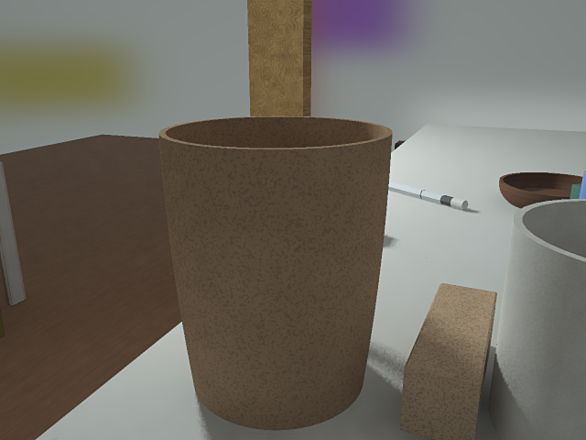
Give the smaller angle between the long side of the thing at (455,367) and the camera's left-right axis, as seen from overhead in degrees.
around 66°
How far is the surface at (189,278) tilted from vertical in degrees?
around 3°
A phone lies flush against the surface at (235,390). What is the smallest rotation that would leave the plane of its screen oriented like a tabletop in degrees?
around 85°
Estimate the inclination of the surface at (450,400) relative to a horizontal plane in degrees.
around 90°
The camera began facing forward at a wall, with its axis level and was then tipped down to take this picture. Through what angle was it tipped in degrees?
around 18°
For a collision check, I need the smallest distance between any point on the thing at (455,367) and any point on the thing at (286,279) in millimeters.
around 18 millimeters
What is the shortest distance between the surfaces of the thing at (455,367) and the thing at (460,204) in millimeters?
around 229 millimeters
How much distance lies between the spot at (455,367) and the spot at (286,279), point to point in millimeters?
around 70 millimeters
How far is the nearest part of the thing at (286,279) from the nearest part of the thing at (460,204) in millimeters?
around 224 millimeters
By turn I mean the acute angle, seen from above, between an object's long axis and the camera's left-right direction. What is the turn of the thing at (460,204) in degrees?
around 54°
